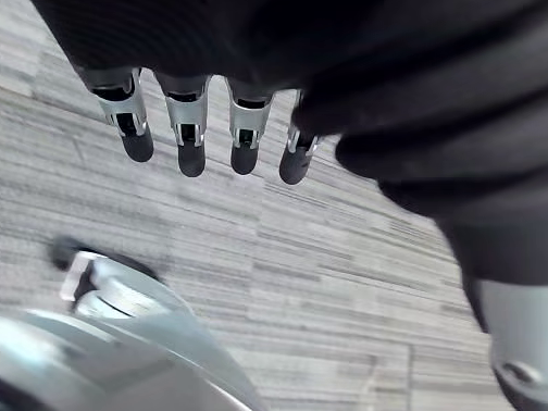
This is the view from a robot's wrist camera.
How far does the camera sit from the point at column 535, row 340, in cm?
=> 7.2 centimeters.
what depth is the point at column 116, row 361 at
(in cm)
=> 17.1 centimeters.
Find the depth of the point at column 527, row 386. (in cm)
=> 8.1 centimeters.
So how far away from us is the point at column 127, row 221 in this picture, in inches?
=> 22.4 inches.
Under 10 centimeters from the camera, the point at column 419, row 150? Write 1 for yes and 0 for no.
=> 1
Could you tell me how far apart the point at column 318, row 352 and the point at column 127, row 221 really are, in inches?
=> 19.1 inches.
